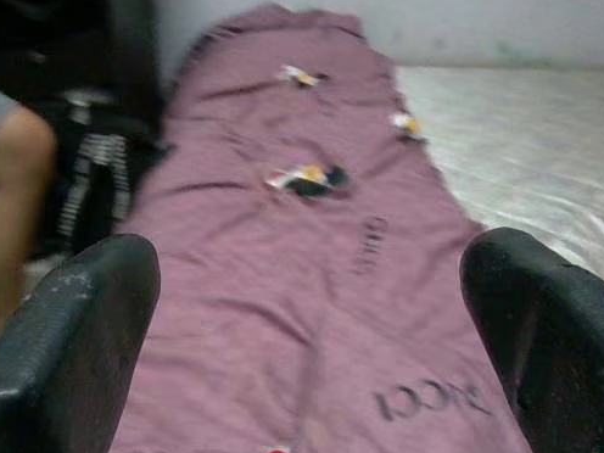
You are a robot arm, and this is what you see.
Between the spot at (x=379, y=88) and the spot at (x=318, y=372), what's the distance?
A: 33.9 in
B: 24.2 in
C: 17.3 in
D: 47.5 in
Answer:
A
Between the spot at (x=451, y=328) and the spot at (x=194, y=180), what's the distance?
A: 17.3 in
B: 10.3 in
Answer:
A
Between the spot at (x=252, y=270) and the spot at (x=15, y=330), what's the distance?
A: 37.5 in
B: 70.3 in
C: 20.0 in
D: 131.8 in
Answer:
C
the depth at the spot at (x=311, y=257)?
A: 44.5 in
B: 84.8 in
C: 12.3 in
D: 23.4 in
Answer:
D
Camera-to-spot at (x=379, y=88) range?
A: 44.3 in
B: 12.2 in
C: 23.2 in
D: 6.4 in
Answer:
A
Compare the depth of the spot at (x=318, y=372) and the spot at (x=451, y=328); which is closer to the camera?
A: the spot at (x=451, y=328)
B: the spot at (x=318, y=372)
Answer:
B
